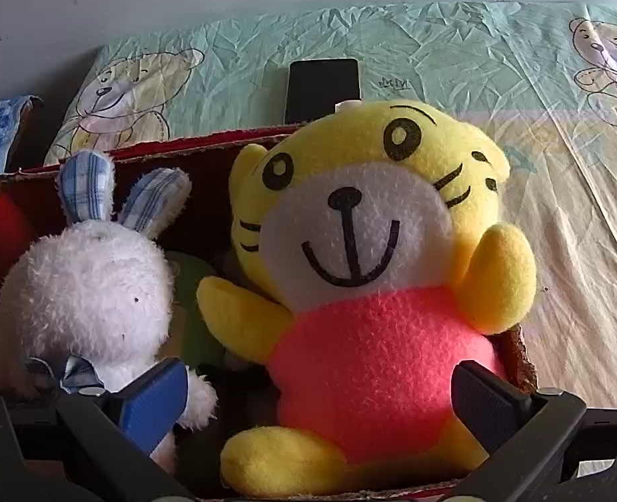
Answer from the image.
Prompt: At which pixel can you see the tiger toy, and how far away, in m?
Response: x=376, y=290, 0.180 m

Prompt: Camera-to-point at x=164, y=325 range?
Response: 0.193 m

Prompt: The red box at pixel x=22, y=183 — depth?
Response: 0.271 m

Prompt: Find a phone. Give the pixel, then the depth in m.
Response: x=322, y=87, 0.471 m

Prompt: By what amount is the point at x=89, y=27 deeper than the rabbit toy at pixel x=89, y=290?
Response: 0.413 m

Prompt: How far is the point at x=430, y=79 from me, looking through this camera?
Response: 0.479 m

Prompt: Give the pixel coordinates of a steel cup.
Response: No steel cup in this image

